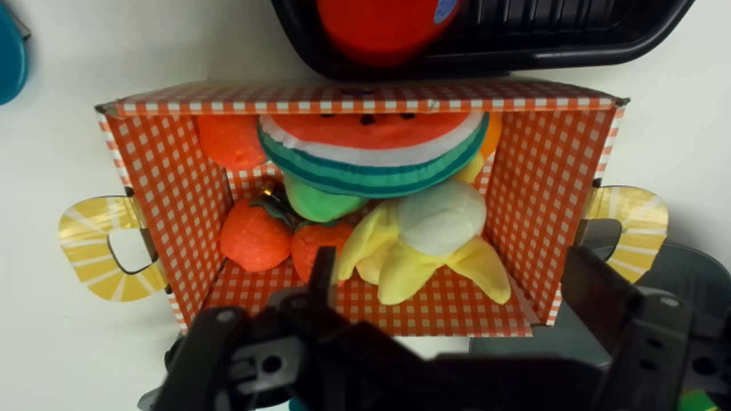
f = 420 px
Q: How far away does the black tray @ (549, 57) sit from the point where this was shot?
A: 26.5 centimetres
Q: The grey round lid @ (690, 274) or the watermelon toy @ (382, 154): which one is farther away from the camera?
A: the grey round lid
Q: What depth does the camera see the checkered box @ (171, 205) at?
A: 26.5 centimetres
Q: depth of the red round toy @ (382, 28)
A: 21.3 centimetres
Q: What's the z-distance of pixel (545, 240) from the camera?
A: 28.4 centimetres
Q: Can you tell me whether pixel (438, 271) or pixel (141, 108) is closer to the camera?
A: pixel (141, 108)
